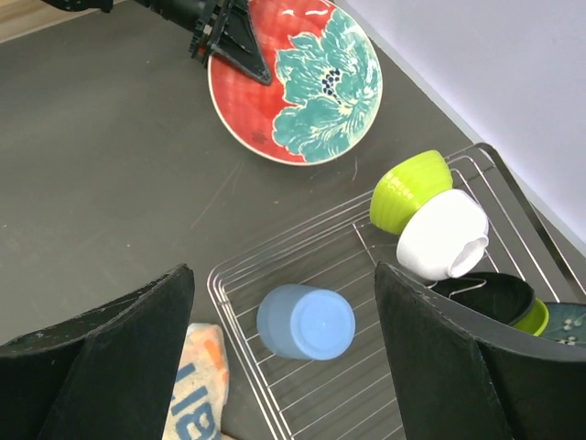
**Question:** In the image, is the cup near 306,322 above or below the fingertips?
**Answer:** The cup near 306,322 appears below the fingertips in the image.

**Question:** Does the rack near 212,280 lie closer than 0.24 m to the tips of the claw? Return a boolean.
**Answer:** false

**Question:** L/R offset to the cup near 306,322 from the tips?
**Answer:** 0.015 m to the right or so.

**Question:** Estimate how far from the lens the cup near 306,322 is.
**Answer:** It's 0.311 m away.

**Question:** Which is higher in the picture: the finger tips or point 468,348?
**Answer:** The finger tips are higher in the picture.

